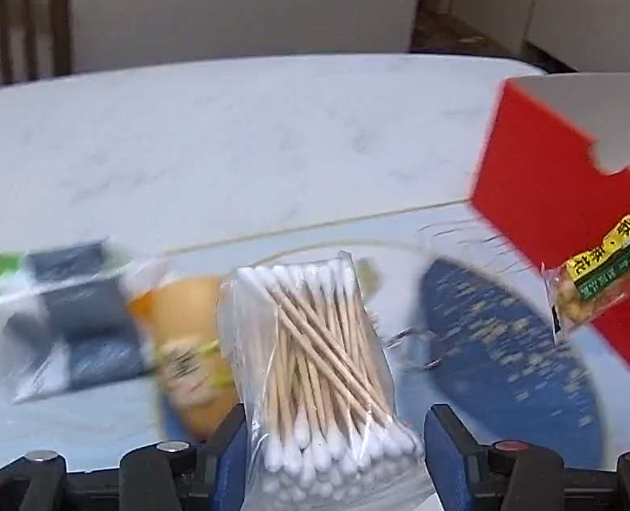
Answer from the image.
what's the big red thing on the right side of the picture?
an open box
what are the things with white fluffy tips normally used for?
cleaning or dabbing small areas
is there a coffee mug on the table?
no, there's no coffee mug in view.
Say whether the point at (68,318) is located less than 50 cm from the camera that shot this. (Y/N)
Y.
